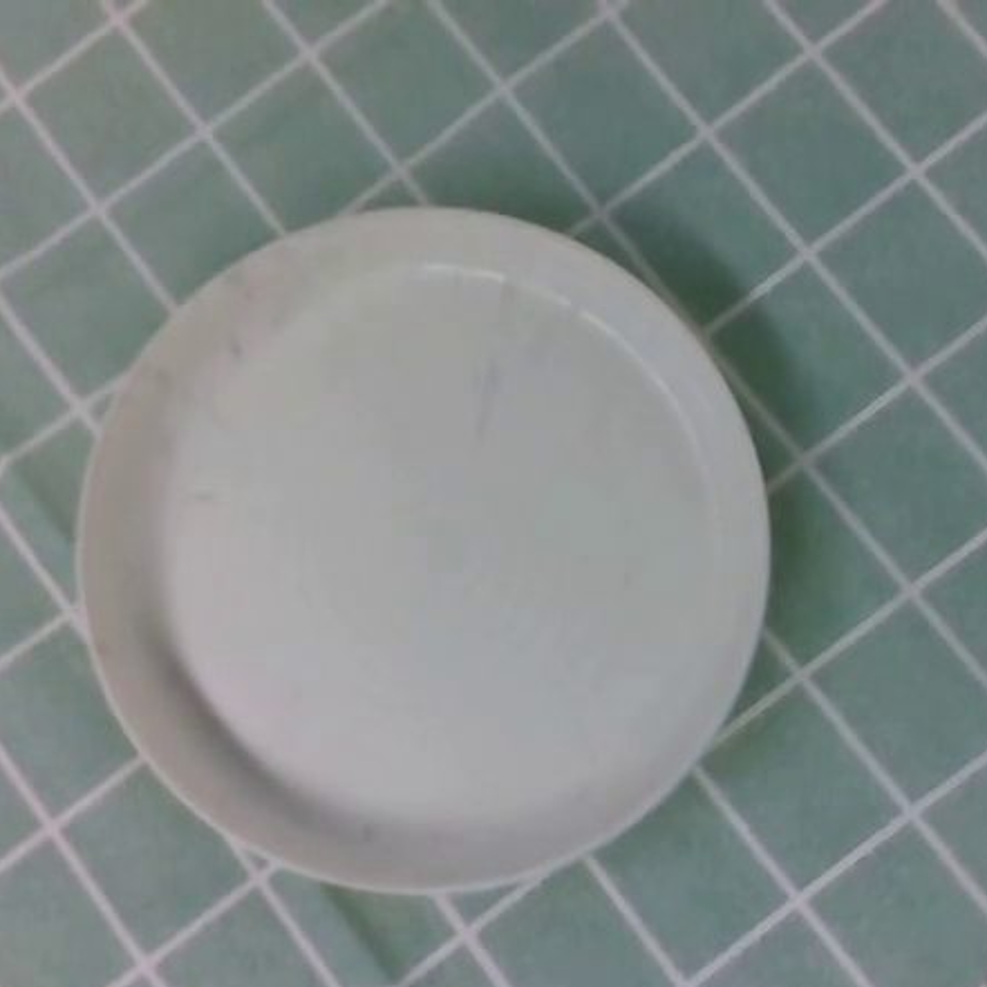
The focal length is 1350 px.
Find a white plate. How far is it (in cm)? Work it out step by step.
Position in the image: (424, 531)
Opposite edges: (79, 550), (766, 550)
Apparent size = 766 - 79 = 687 px
Actual size ~ 19.8 cm
Depth = focal length * actual size / apparent size = 1350 * 19.8 / 687 = 38.9 cm
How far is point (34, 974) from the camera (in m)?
0.395
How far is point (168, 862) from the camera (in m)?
0.394
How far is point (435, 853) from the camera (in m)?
0.387
